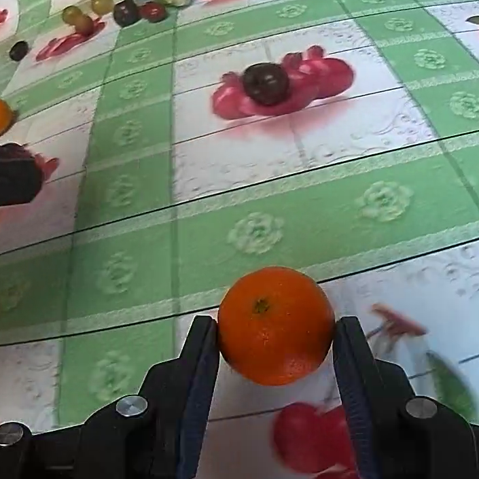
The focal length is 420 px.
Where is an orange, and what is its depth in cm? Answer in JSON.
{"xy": [275, 319], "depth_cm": 10.9}
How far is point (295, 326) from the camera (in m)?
0.11
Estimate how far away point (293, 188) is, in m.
0.19
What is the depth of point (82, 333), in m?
0.17
